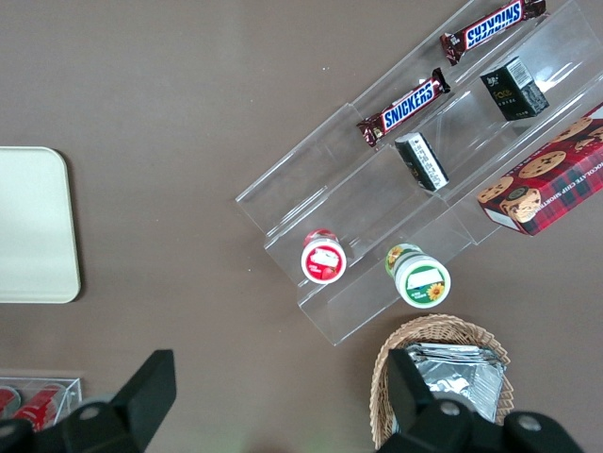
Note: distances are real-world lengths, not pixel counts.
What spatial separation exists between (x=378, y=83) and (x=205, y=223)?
343 millimetres

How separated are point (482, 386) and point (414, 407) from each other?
1.830ft

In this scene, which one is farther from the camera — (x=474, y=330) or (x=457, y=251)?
(x=474, y=330)

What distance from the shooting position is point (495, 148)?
56.5 centimetres

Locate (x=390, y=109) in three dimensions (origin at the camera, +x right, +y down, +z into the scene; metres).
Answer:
(0.107, -0.148, 0.483)

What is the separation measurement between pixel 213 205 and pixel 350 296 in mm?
259

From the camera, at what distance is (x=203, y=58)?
0.55 meters

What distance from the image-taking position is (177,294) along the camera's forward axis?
62.8 centimetres

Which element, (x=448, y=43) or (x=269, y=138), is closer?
(x=448, y=43)

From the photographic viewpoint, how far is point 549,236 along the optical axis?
612 millimetres

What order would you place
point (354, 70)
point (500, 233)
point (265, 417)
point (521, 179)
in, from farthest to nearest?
point (265, 417) → point (500, 233) → point (354, 70) → point (521, 179)

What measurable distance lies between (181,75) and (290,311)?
410 mm

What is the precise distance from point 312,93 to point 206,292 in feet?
1.19

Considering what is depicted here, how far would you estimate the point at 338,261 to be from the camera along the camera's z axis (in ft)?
1.30

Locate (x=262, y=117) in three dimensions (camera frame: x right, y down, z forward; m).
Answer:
(-0.069, -0.162, 0.570)

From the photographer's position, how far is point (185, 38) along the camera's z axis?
1.798ft

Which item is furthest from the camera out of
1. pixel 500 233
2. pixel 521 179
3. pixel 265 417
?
pixel 265 417

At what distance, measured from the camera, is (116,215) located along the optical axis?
60.1 cm

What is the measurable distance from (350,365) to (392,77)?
47.7cm

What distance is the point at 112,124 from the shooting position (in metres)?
0.57

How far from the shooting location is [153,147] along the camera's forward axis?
0.58 meters

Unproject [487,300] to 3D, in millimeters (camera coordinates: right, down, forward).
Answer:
(304, 129, 633)

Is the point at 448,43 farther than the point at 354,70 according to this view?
No
